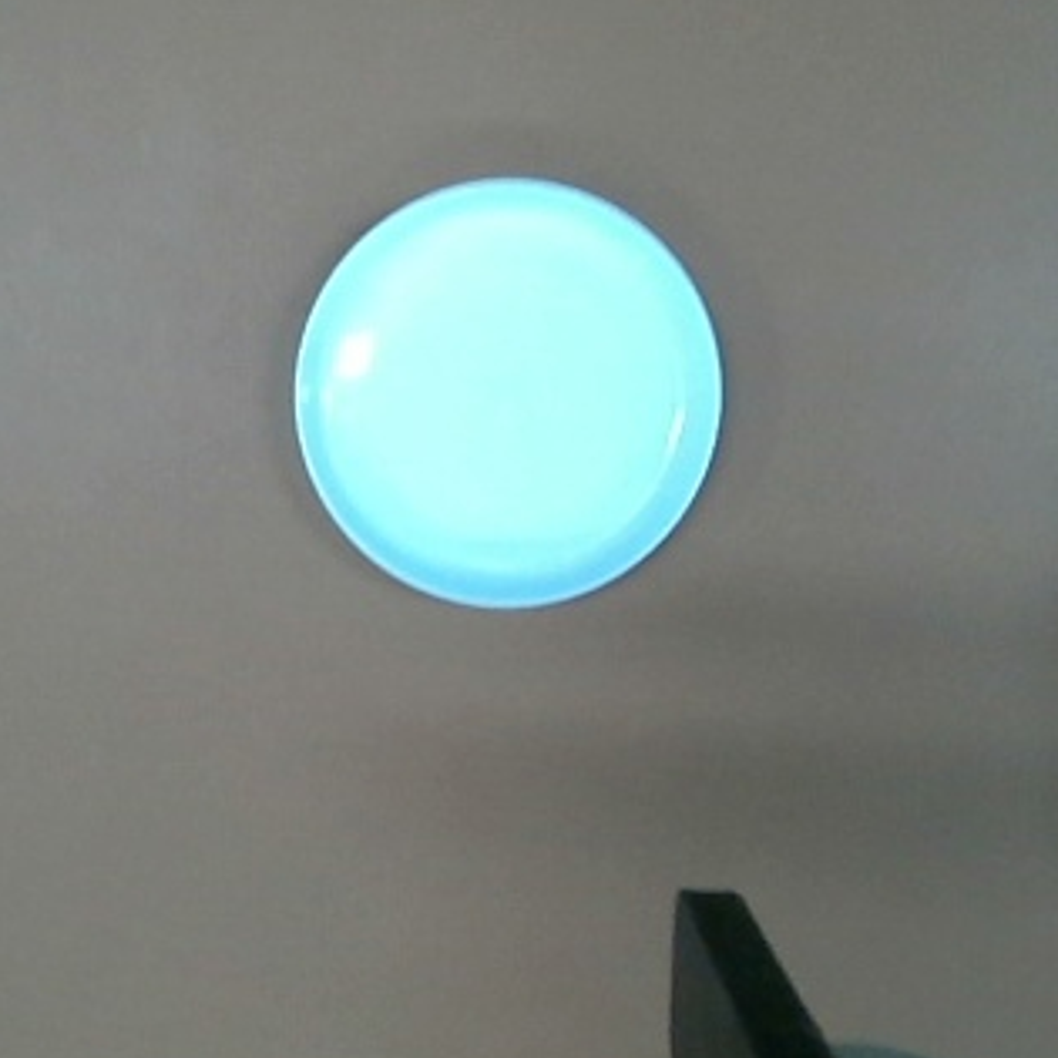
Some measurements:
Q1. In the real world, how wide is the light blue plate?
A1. 0.185 meters.

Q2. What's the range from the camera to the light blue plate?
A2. 0.579 meters.

